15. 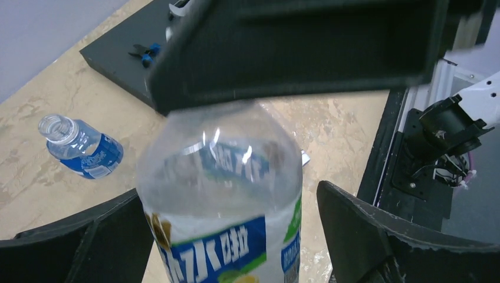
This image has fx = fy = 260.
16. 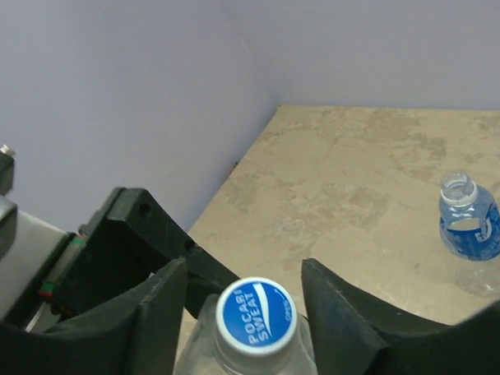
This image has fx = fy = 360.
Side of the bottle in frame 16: right.
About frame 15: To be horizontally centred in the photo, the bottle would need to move right.
